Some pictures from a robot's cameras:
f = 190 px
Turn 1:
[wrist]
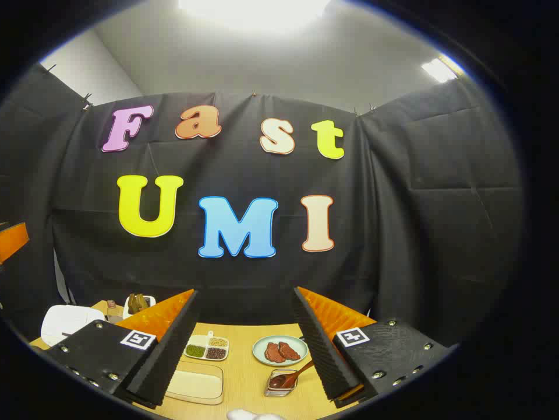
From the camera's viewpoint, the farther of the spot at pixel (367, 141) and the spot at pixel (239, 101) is the spot at pixel (367, 141).
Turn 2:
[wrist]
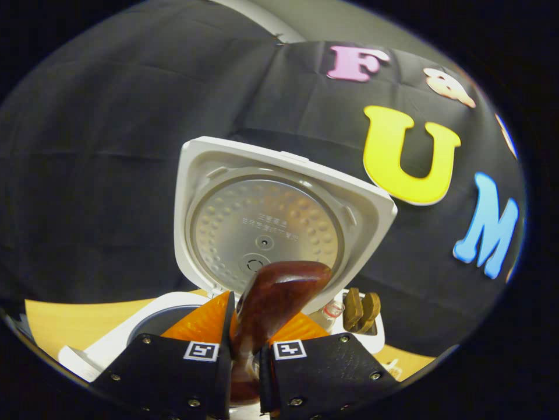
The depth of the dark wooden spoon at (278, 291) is 6 cm.
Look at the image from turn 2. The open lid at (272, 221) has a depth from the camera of 19 cm.
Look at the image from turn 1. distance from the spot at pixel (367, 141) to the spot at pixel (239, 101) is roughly 81 cm
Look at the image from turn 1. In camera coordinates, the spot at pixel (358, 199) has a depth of 97 cm.
